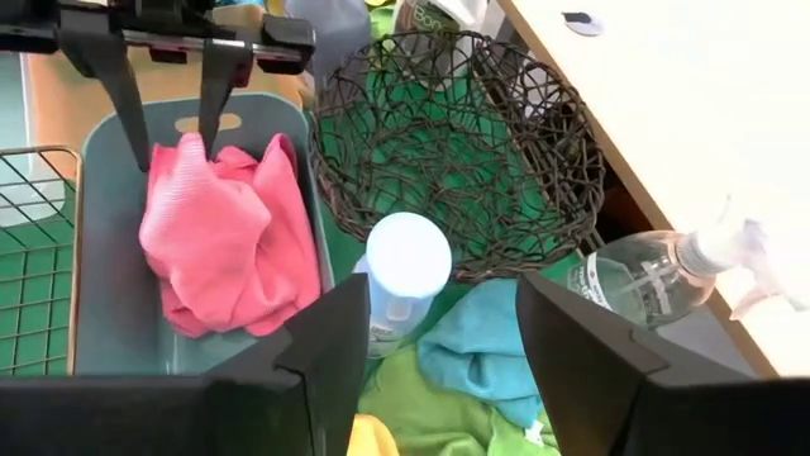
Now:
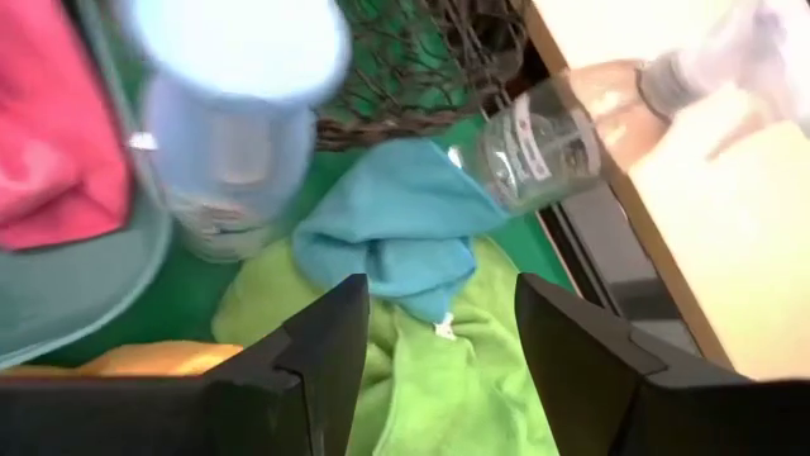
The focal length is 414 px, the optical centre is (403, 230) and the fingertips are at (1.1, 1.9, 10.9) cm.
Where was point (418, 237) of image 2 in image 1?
[511, 354]
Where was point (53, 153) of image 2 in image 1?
[286, 283]
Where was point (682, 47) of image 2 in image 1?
[699, 232]
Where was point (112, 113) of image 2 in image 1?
[317, 260]
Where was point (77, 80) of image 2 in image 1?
[305, 242]
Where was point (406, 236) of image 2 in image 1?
[502, 352]
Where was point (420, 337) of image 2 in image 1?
[512, 438]
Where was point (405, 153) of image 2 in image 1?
[501, 289]
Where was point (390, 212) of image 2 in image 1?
[490, 333]
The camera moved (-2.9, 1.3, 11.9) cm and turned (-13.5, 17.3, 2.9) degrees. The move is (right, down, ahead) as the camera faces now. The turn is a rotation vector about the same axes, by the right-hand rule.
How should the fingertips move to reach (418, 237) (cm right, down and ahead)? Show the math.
Match in image 1: (511, 354)
Lens distortion: small
With the camera's turn undone = (511, 354) rotated by (13.5, -17.3, -2.9) degrees = (385, 248)
Parallax in x = 385 - 418 = -33 px
Pixels from centre = 385 - 403 = -18 px
Depth = (focal length × move right - pixels from centre × move ahead) / parallax = (414 × (-2.9) - (-18) × 11.9) / (-33) = (-1200.6 - (-214.2)) / (-33) = -986.4 / (-33) = 29.9 cm
Right of the camera = (x - centre x) × depth / focal length = (418 - 403) × 29.9 / 414 = 1.1 cm
Down from the camera = (y - centre y) × depth / focal length = (237 - 230) × 29.9 / 414 = 0.5 cm
Offset = (right, down, depth) - fingertips = (1.1, 0.5, 29.9) - (1.1, 1.9, 10.9) = (0.0, -1.4, 19.0) cm
Between the fingers? no
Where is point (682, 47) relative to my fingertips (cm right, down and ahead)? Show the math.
Match in image 1: (699, 232)
Lens distortion: small
With the camera's turn undone = (699, 232) rotated by (13.5, -17.3, -2.9) degrees = (542, 129)
Parallax in x = 542 - 682 = -140 px
Pixels from centre = 542 - 403 = 139 px
Depth = (focal length × move right - pixels from centre × move ahead) / parallax = (414 × (-2.9) - 139 × 11.9) / (-140) = (-1200.6 - 1654.1) / (-140) = -2854.7 / (-140) = 20.4 cm
Right of the camera ≈ 14.0 cm
Down from the camera ≈ -9.1 cm
Offset = (right, down, depth) - fingertips = (14.0, -9.1, 20.4) - (1.1, 1.9, 10.9) = (12.9, -11.0, 9.5) cm
Between the fingers? no
